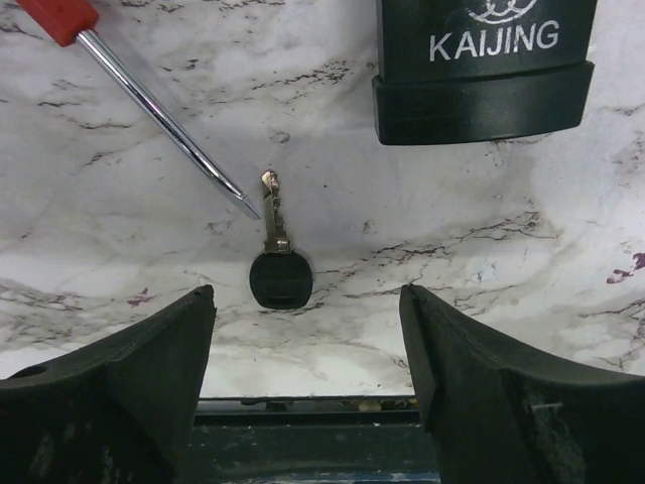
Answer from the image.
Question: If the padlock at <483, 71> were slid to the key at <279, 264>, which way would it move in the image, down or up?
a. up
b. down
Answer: b.

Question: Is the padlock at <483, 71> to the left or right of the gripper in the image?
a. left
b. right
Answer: b.

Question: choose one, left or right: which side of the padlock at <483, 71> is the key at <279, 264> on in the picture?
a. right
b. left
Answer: b.

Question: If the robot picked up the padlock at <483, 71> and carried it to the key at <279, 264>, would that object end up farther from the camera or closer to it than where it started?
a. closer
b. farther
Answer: b.

